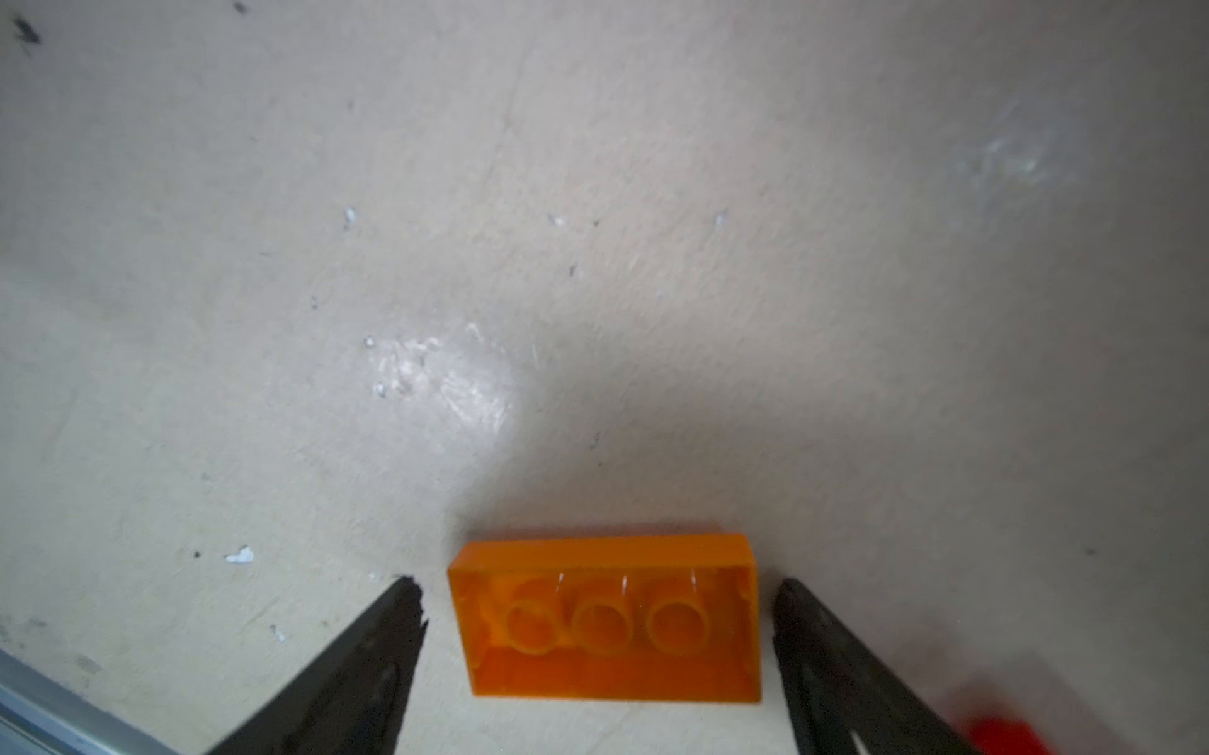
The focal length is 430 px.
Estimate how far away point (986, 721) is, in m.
0.096
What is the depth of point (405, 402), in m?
0.100
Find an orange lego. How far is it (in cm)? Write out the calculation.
Pixel: (585, 617)
Opposite edges: (460, 625), (757, 617)
Apparent span = √((757 − 460)² + (625 − 617)²) = 297 px
Real span ≈ 6.3 cm
Distance from the camera = focal length × real span ÷ apparent span = 430 × 6.3 ÷ 297 = 9.1 cm
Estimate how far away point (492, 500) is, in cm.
10.3
